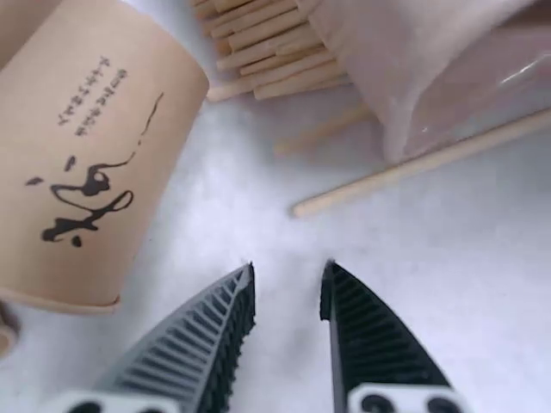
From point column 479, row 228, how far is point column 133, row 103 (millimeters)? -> 119
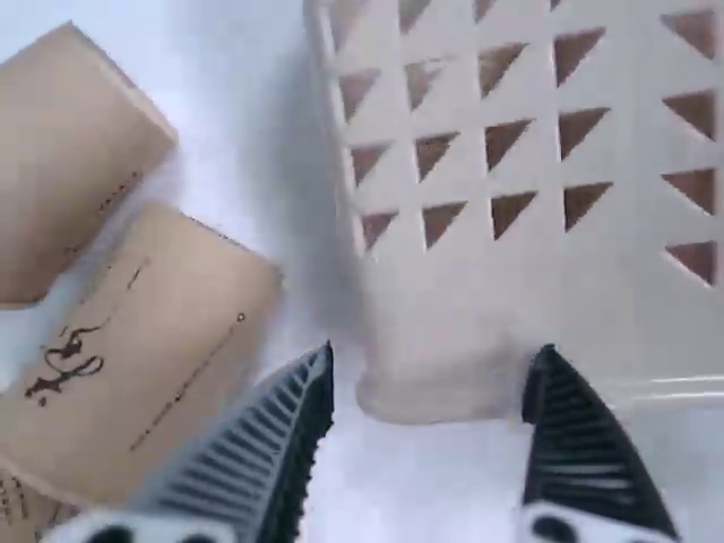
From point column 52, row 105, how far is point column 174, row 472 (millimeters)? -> 96
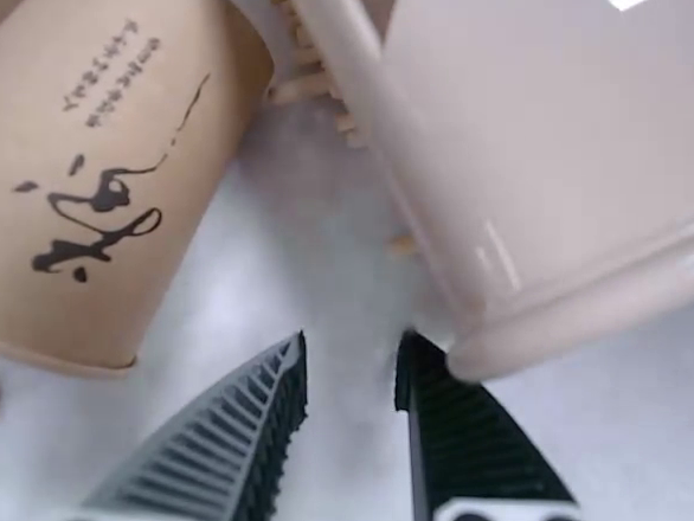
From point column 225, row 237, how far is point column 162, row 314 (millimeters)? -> 29
